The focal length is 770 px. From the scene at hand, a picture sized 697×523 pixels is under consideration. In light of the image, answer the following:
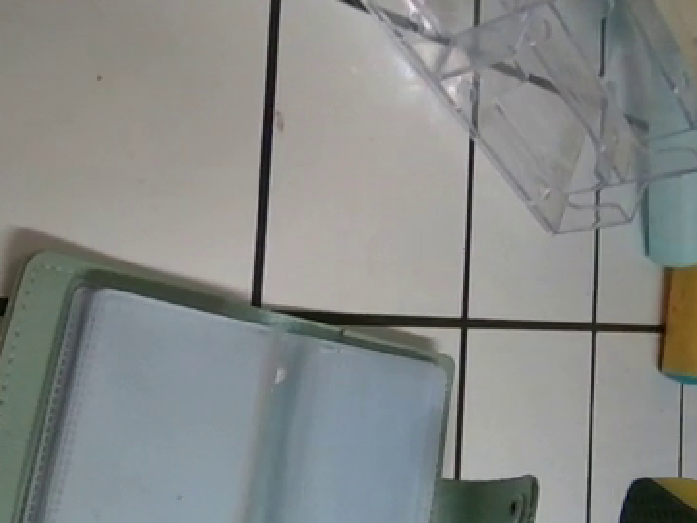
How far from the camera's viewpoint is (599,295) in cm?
36.3

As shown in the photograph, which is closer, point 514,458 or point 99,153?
point 99,153

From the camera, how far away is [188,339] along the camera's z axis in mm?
186

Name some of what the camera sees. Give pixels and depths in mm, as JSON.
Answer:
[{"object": "card holder", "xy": [206, 522], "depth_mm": 192}]

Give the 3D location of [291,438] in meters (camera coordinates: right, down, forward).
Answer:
(-0.016, 0.048, 0.209)

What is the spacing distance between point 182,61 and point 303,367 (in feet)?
0.29

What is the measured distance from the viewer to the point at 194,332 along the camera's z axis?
188 mm

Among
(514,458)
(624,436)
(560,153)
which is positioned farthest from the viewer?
(624,436)

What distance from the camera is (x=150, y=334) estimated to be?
17.7 cm

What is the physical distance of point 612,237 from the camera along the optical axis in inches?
14.67

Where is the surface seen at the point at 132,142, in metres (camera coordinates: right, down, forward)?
(-0.053, -0.029, 0.183)

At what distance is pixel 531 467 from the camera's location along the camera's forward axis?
321 millimetres

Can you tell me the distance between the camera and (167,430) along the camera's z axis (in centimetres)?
18.2

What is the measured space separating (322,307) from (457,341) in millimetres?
70

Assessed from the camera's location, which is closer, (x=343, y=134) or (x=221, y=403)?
(x=221, y=403)

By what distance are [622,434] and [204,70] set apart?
0.912 feet

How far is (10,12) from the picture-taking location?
0.16m

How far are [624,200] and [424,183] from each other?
149 mm
